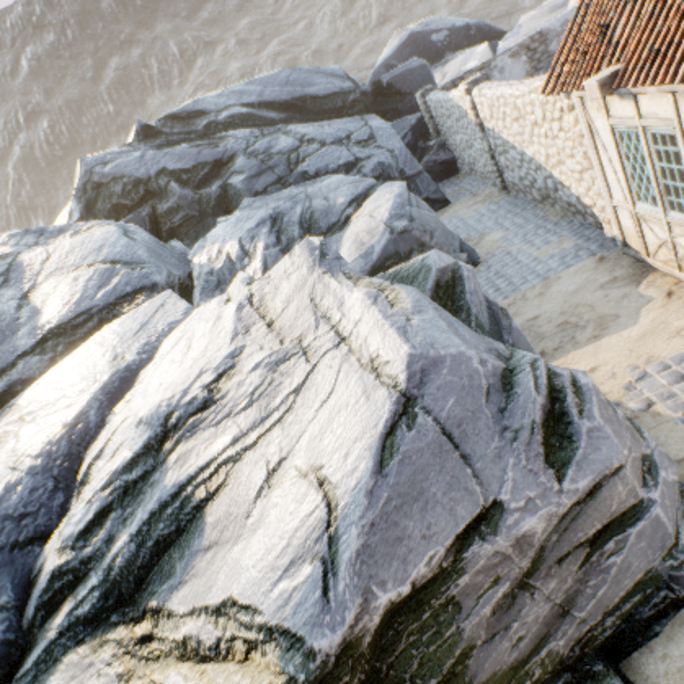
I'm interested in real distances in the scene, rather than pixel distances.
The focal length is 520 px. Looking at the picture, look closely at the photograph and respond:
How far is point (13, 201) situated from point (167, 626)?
85.7 meters

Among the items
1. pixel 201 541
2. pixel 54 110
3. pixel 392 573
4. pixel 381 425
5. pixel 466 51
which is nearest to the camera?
pixel 392 573

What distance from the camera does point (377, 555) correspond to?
115 inches

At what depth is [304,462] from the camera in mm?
3741

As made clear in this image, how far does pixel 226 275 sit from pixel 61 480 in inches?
286

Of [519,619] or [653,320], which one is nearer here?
[519,619]

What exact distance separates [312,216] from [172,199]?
6896mm

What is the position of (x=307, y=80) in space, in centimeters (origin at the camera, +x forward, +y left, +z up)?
(2199, 145, 1091)

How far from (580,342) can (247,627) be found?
6554 mm

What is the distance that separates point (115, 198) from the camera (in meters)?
18.5

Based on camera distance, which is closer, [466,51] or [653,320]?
[653,320]

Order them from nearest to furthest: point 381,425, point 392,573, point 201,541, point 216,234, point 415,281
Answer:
point 392,573 → point 381,425 → point 201,541 → point 415,281 → point 216,234

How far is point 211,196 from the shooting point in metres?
17.5

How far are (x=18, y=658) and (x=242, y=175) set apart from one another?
599 inches

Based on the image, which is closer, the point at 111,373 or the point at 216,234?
the point at 111,373

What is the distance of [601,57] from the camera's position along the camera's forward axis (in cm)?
758

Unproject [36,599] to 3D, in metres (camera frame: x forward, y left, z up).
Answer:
(4.60, 2.75, -2.33)

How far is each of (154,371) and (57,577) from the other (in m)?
2.45

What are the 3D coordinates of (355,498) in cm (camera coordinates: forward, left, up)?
(314, -8, -95)

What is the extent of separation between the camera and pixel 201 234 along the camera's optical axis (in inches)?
703

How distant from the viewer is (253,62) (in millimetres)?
68607

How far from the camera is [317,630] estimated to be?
8.99 feet

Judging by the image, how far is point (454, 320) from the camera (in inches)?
170
